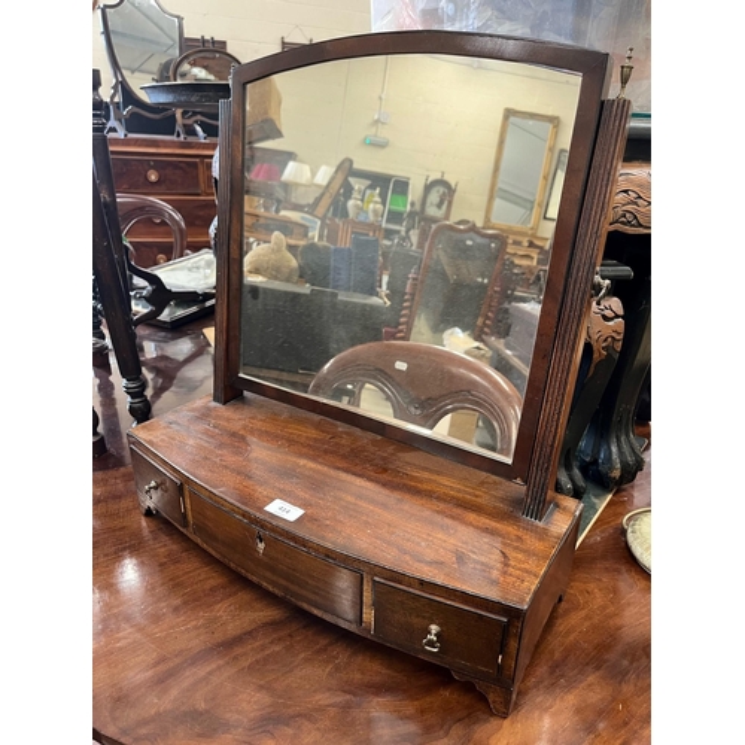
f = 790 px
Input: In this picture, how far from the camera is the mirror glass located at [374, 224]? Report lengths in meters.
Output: 0.902 meters
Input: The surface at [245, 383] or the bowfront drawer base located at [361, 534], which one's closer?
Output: the bowfront drawer base located at [361, 534]
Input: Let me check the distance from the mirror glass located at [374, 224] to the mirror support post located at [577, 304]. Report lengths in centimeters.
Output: 26.2 centimeters
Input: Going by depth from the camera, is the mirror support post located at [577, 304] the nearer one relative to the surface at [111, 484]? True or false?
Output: true
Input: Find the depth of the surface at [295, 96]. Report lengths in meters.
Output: 0.915 meters
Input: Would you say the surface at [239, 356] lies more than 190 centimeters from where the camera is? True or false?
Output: false
